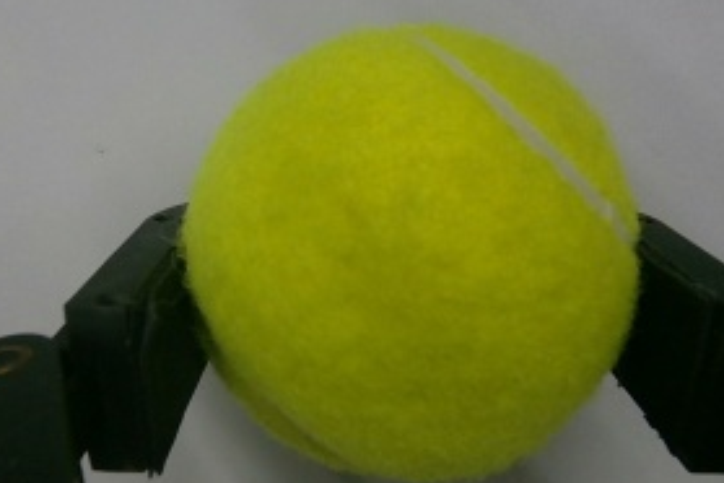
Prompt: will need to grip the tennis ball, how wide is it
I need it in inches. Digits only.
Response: 2.3

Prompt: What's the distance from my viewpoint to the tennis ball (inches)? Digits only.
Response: 2.4

